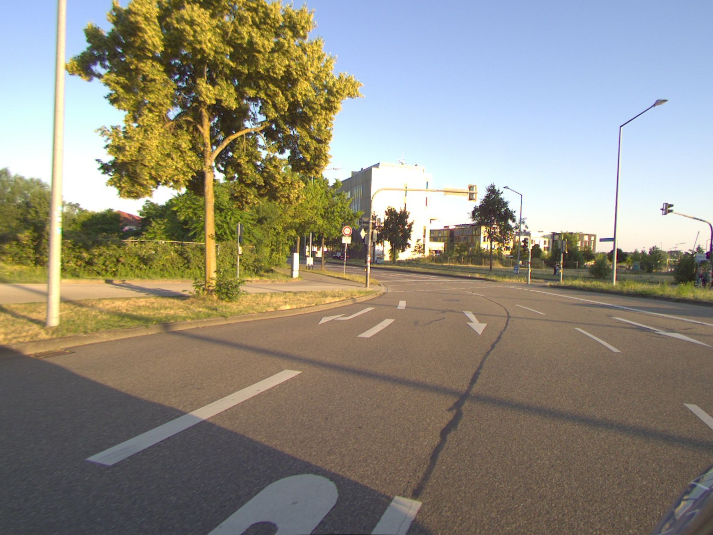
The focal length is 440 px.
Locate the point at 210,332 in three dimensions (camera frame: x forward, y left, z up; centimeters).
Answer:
(840, 280, -120)

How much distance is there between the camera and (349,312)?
12.4m

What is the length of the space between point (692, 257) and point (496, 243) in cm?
2127

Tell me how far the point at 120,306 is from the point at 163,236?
19.0m

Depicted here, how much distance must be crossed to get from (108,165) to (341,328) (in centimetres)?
655

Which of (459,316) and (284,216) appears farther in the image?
(284,216)

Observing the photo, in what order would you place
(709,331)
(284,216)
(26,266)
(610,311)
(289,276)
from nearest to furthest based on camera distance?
(709,331) < (610,311) < (26,266) < (289,276) < (284,216)

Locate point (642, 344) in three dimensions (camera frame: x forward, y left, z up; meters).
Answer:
(8.37, -5.33, -1.38)

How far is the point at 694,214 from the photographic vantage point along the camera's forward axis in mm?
33893

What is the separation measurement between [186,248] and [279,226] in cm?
1017

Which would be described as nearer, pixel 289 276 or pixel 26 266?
pixel 26 266

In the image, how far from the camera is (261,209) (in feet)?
99.6

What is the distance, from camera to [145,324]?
27.8 feet

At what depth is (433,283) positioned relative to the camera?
27.4 metres

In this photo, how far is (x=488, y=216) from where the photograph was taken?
184 ft

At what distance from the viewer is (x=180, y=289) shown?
15829 mm

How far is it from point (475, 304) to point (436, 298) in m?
2.72

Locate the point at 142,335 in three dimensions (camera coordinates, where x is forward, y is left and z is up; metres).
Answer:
(7.96, 3.88, -1.19)

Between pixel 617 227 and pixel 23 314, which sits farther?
pixel 617 227

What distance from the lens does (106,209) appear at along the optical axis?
77223mm

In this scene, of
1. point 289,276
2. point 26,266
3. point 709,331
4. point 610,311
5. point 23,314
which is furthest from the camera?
point 289,276

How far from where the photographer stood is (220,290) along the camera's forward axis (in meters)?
12.7

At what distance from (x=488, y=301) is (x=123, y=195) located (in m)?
12.8
